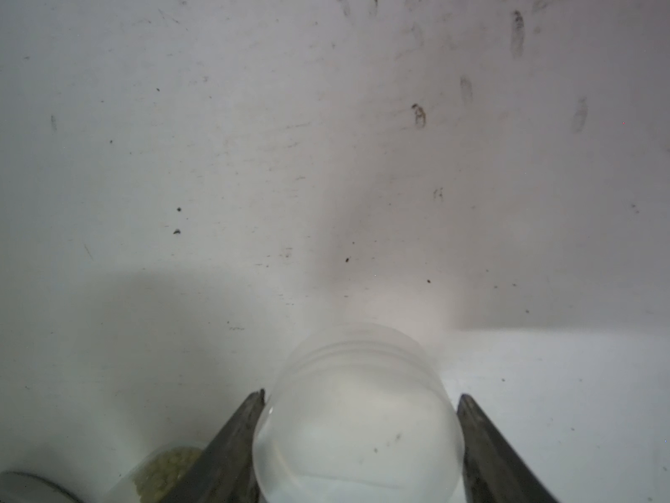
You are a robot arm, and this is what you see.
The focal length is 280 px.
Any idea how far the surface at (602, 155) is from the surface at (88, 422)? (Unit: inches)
I'd say 11.9 in.
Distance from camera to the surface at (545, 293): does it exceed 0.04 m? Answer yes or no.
Yes
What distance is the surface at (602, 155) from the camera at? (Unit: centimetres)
The camera is 8.7 cm from the surface at (602, 155).
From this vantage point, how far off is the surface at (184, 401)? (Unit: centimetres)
Roughly 16.9 cm from the viewpoint.
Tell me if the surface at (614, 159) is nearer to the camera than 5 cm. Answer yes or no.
No
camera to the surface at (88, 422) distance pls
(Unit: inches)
The surface at (88, 422) sits about 7.8 in away.
